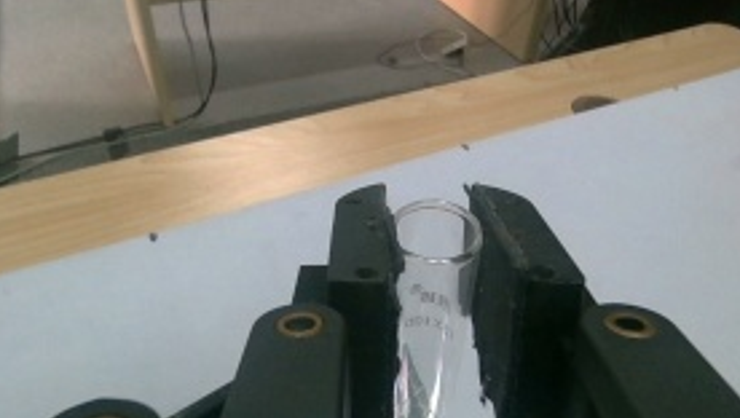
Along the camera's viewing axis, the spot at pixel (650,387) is 6.3 cm out.
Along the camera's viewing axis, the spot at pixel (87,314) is 26.6 cm out.
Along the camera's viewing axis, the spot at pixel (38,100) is 166.5 cm out.
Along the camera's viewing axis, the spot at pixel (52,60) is 184.0 cm out.
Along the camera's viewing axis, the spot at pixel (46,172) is 140.2 cm out.
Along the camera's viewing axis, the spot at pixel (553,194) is 35.0 cm out.
